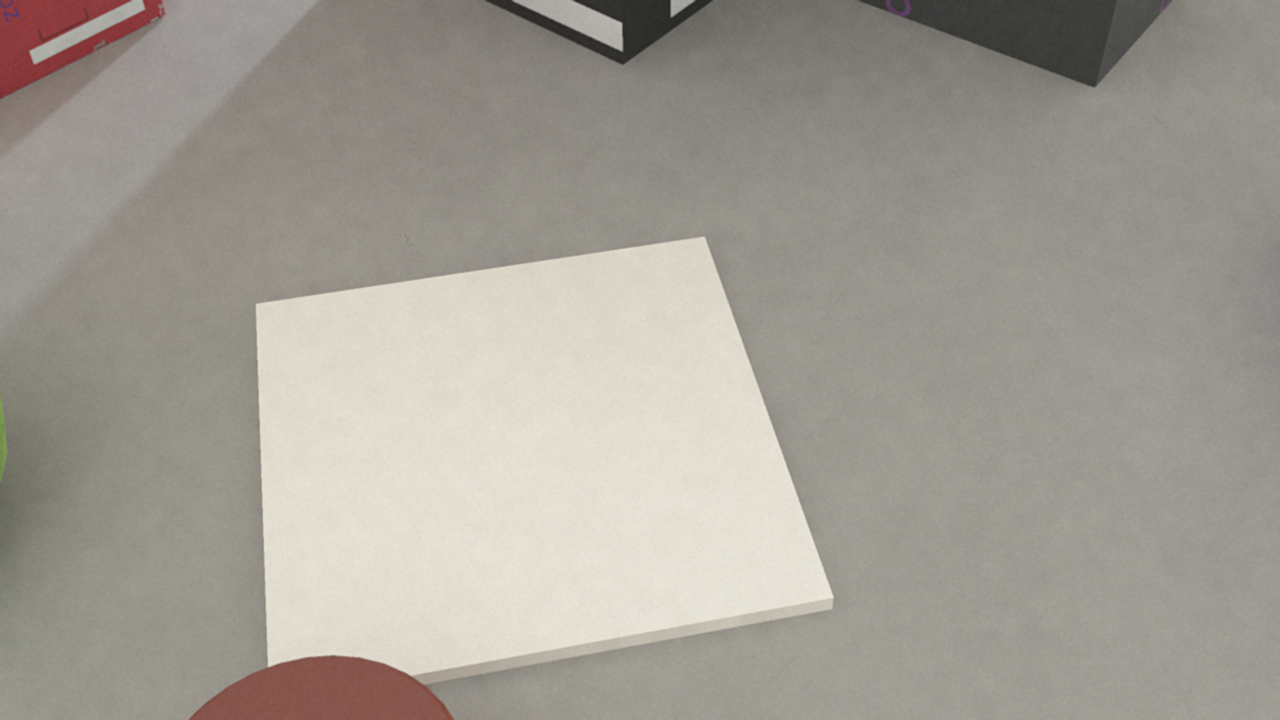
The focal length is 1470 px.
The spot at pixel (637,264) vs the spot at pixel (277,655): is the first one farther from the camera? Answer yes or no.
yes
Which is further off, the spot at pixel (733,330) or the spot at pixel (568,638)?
spot at pixel (733,330)
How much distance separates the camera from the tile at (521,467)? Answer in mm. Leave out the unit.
303
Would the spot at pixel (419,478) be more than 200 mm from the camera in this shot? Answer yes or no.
yes
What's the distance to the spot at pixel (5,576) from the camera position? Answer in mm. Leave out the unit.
291
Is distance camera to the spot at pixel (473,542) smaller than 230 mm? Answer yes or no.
no
